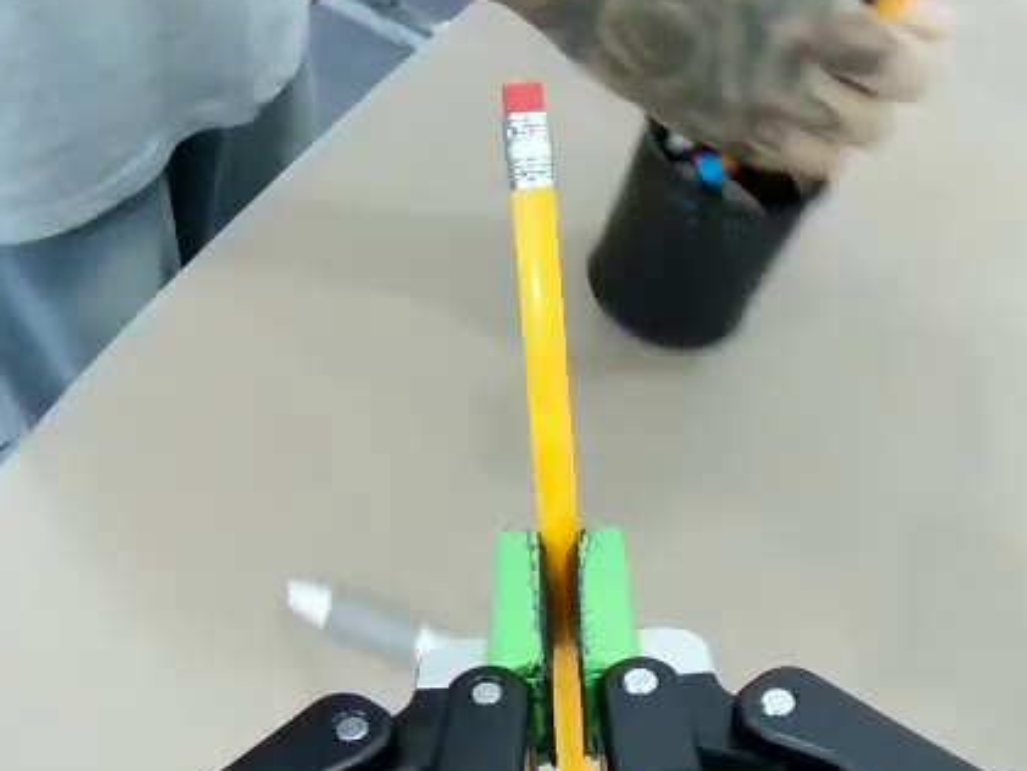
the black pen holder grasp width: 7.2 cm
closer to viewer the silver-grey pen vs the black pen holder: the silver-grey pen
